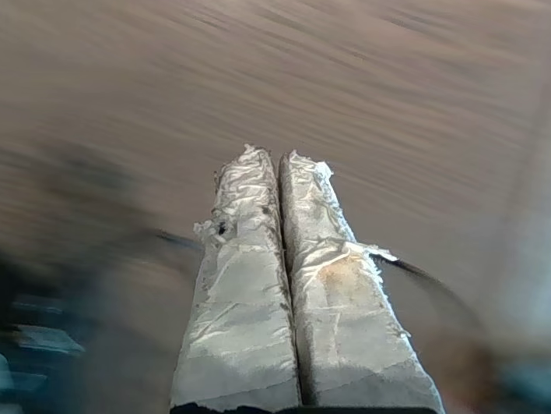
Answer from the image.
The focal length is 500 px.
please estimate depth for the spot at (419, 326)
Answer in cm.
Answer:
Roughly 71.4cm.
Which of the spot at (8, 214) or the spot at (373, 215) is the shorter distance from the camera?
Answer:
The spot at (8, 214).
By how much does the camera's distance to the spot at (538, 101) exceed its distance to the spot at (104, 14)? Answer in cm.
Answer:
Roughly 14.6cm.
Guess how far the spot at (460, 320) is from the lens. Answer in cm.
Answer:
Roughly 72.6cm.
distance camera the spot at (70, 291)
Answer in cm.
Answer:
Roughly 58.4cm.
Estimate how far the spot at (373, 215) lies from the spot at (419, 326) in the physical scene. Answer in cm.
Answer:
Roughly 18.6cm.
